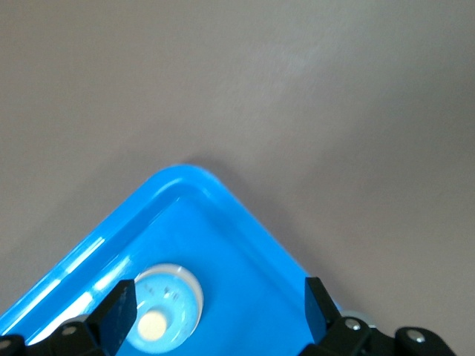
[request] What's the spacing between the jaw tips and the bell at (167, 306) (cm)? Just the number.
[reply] 7.0
